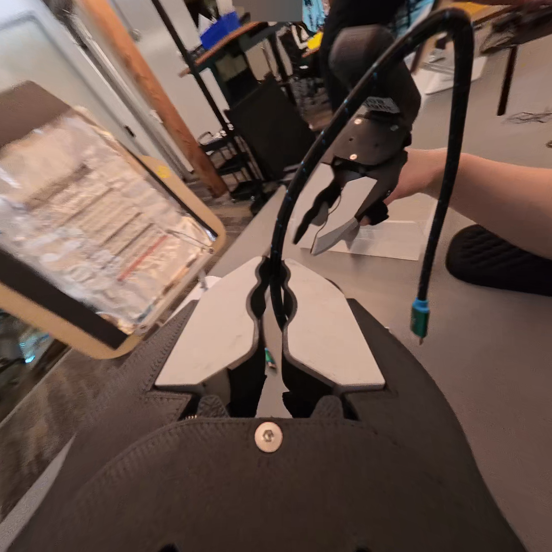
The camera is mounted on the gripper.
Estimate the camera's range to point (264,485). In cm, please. 4.3 cm
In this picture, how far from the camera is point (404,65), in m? 0.181 m
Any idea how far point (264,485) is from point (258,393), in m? 0.375 m
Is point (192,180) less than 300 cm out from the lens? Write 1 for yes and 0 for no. 0
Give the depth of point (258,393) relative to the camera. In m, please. 0.384 m
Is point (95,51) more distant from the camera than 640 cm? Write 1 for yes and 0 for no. 0
